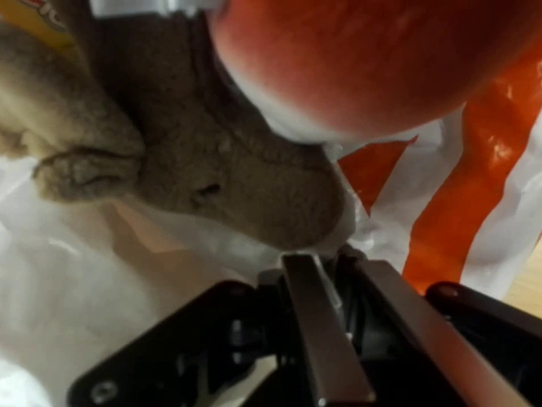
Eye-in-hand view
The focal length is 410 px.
Where along the depth axis is the brown plush toy at pixel [236, 158], counting from the camera, in inches?
4.7 inches
For this image, determine the depth of point [151, 135]. Measure in inches.
4.6 inches
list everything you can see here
A brown-grey plush toy, a round red and white object, white plastic with orange stripes, part of a yellow package and a black gripper.
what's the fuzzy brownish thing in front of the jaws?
It looks like a plush toy.
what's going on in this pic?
A close-up from a gripper camera shows the black jaws up against a soft toy, with a rounded red and white item and striped plastic packaging around it.
